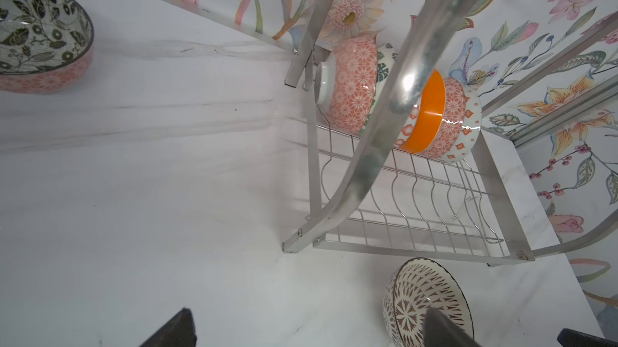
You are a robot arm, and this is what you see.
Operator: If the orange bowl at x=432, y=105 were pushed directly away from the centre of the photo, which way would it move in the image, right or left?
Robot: right
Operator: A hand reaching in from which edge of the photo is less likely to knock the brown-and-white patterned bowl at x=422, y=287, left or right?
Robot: left
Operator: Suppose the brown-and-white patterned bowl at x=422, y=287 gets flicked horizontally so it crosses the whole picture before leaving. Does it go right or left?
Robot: left
